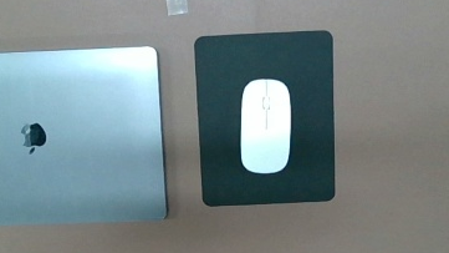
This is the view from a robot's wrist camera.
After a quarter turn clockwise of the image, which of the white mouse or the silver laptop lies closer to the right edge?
the white mouse
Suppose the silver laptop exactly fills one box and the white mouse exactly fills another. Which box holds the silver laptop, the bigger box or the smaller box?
the bigger box
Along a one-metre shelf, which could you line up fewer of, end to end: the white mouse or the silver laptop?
the silver laptop
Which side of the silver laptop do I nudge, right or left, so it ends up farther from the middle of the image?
right
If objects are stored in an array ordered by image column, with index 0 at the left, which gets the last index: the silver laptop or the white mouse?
the white mouse
